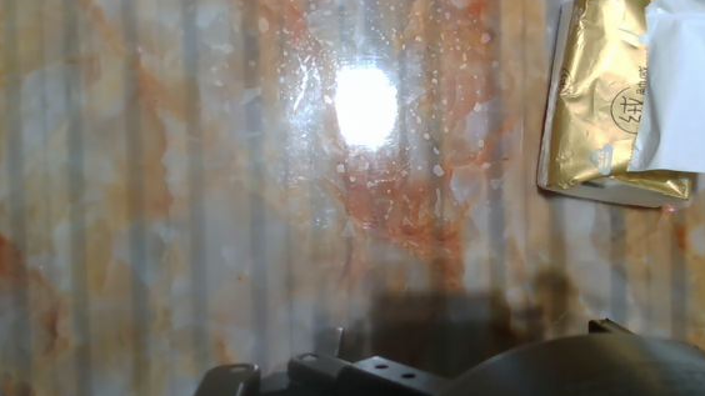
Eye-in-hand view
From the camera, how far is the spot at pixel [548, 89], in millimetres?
422 mm
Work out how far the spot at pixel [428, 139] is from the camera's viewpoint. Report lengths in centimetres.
42.6 cm
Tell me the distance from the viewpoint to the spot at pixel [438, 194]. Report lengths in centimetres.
42.7 cm
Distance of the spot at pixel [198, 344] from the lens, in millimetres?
435 mm
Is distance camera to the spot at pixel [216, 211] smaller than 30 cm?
nope
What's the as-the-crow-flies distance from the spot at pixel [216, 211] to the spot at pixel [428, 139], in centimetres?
16.9 cm
